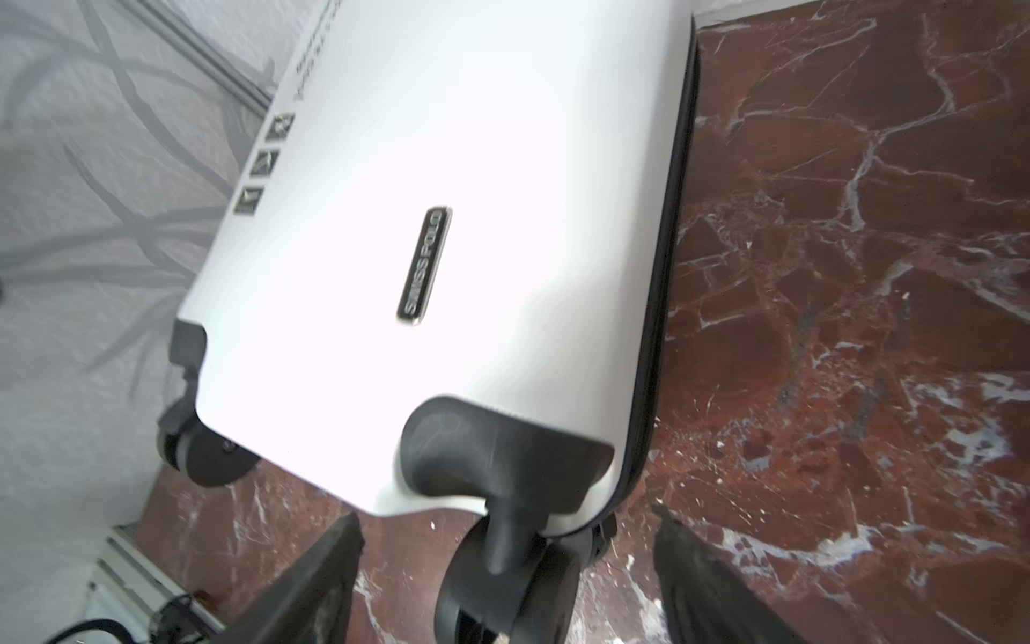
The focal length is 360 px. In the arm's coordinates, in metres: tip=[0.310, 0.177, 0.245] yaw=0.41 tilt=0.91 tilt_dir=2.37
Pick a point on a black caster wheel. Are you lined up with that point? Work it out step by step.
Black caster wheel: at (212, 461)
Going straight down, the gripper lands at: (551, 513)
Error right in the image ≈ -0.261 m
Error up in the image ≈ 0.020 m
Image right, in the arm's axes = (cos(yaw), sin(yaw)) = (cos(0.41), sin(0.41)) = (0.917, 0.399)
Image up, in the arm's axes = (-sin(yaw), cos(yaw)) = (-0.399, 0.917)
Move = error right · image right + error up · image up = -0.261 · (0.917, 0.399) + 0.020 · (-0.399, 0.917) = (-0.247, -0.086) m
Goal = tip + move = (0.310, 0.177) + (-0.247, -0.086) = (0.063, 0.091) m
Distance to move = √((-0.247)² + (-0.086)²) = 0.262 m
Lined up (within 0.02 m)? 0.262 ≥ 0.02, so no
